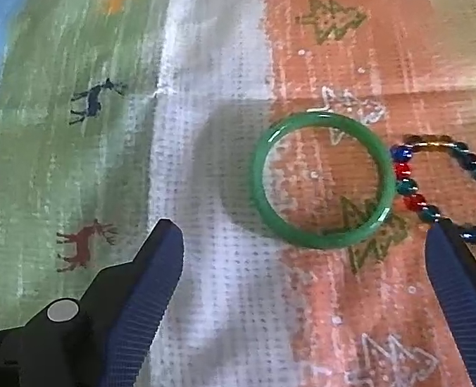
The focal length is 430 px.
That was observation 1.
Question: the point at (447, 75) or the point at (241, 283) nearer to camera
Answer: the point at (241, 283)

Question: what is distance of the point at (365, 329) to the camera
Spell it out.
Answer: nineteen centimetres

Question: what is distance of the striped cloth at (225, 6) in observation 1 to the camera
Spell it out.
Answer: twenty-six centimetres

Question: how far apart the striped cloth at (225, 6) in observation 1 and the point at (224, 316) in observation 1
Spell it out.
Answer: nineteen centimetres

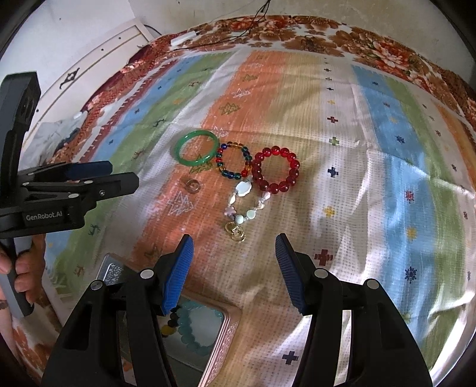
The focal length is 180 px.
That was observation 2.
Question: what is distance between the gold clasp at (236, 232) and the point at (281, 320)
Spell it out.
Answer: eleven centimetres

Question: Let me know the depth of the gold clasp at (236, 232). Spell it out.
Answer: twenty-one centimetres

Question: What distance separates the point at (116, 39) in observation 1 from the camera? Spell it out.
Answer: twenty-five centimetres

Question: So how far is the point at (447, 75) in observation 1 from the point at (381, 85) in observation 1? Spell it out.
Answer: four centimetres

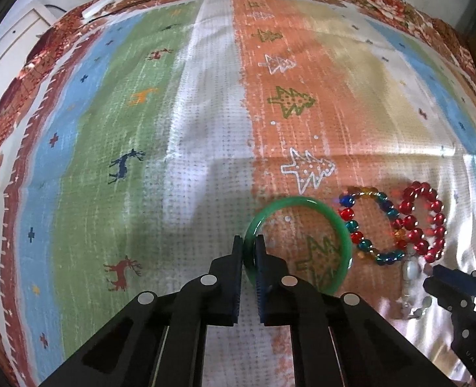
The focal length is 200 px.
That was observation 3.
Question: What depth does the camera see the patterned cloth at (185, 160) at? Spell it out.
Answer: fourteen centimetres

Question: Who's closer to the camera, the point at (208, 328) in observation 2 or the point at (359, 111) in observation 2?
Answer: the point at (208, 328) in observation 2

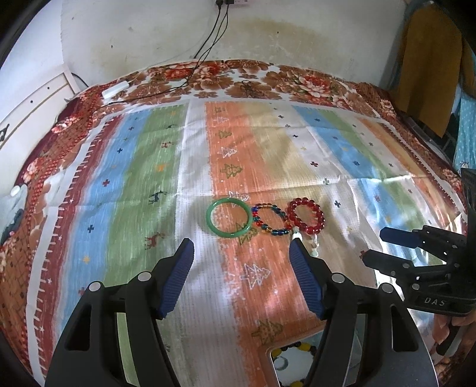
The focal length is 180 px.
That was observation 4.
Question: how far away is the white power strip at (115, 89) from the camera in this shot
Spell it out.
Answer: sixty-one centimetres

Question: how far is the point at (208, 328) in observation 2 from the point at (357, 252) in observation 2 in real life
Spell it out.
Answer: eighteen centimetres

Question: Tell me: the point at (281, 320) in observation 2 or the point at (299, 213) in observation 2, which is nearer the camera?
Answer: the point at (281, 320) in observation 2

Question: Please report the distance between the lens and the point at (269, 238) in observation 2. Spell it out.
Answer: twenty centimetres

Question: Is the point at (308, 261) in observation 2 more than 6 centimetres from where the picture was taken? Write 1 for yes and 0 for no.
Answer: 1

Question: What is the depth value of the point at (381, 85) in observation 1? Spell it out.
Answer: twenty-three centimetres

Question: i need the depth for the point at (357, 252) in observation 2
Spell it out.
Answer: seventeen centimetres

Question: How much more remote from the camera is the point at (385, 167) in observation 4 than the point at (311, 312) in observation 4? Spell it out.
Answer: twenty-three centimetres

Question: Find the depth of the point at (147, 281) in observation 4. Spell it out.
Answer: seven centimetres

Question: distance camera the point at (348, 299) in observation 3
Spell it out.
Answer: six centimetres

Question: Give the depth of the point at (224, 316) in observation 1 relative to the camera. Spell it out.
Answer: nineteen centimetres

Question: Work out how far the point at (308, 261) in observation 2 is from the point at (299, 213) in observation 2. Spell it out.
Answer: twelve centimetres

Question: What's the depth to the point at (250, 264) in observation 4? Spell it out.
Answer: twenty-four centimetres

